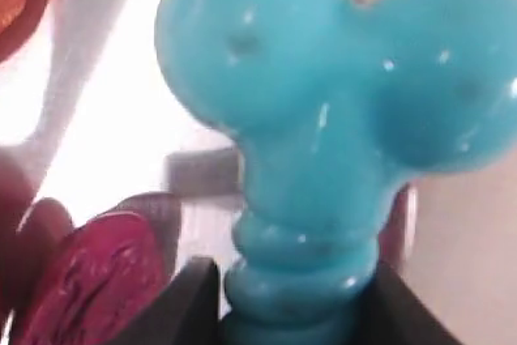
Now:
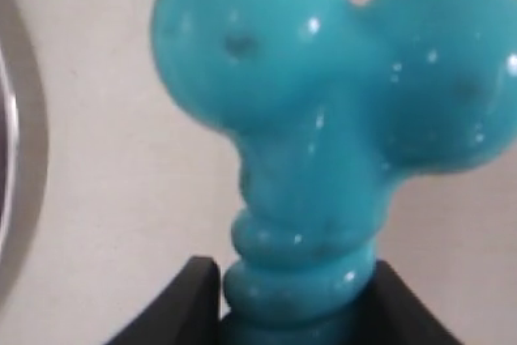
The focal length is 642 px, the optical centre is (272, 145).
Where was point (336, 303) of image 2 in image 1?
moved
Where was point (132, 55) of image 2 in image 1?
[508, 248]
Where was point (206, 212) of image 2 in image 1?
out of view
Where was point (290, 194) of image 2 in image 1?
moved
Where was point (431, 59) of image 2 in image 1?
moved
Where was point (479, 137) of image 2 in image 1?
moved
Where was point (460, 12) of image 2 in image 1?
moved
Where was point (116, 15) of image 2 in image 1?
[504, 205]
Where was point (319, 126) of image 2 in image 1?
moved
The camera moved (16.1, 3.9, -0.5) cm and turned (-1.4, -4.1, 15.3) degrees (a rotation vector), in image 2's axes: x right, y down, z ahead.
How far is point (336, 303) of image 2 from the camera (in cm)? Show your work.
Match in image 1: it moved, so can't triangulate
Depth by eye: about 10.2 cm
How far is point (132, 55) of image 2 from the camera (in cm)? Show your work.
Match in image 1: (508, 248)
Lens distortion: small
Without the rotation = (508, 248) rotated by (1.4, 4.1, -15.3) degrees = (578, 161)
Disparity in x = 578 - 132 = 446 px
Pixels from centre = 578 - 272 = 306 px
Depth = (focal length * move right - pixels from centre * move ahead) / disparity = (642 * 16.1 - 306 * (-0.5)) / 446 = (10336.2 - (-153)) / 446 = 10489.2 / 446 = 23.5 cm
